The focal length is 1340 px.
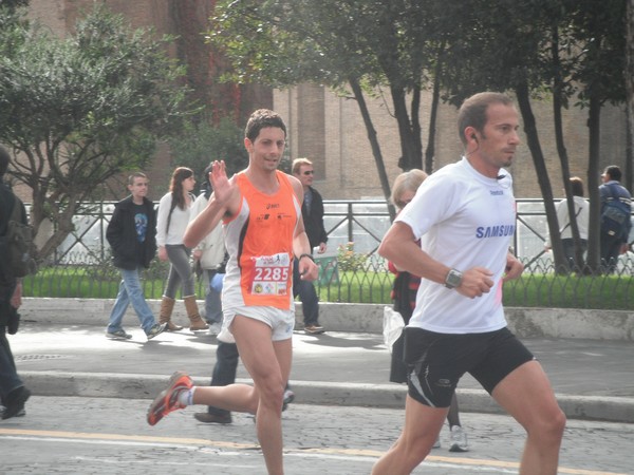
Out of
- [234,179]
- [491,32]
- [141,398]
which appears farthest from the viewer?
[491,32]

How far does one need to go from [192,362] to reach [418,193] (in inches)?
274

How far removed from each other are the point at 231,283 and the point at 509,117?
77.7 inches

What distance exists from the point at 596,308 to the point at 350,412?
5.23 m

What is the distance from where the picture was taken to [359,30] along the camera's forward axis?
16859 mm

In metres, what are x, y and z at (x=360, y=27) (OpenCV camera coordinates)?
(0.55, -2.64, 16.84)

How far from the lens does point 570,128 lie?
41844 mm

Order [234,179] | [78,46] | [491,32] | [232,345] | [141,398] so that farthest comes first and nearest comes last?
[78,46] > [491,32] > [141,398] > [232,345] > [234,179]

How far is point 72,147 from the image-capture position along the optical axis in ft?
78.7

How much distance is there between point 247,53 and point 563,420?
15.0m

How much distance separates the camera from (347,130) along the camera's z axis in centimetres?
4847

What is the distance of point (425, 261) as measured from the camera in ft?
16.7

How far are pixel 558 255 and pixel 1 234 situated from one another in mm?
11533

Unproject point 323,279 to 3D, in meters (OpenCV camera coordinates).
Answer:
(0.08, 0.51, 16.27)

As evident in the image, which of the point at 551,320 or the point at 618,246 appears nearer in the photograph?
the point at 551,320

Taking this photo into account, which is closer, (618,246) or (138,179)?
(138,179)

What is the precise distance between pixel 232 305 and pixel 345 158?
41954 millimetres

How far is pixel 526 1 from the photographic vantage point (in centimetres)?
1583

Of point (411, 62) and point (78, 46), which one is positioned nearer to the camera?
point (411, 62)

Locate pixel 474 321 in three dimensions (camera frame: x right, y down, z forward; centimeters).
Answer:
(62, 33, 523)

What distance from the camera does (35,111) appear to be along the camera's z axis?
67.9 feet

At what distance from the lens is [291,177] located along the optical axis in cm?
699

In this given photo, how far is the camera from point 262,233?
6.65m
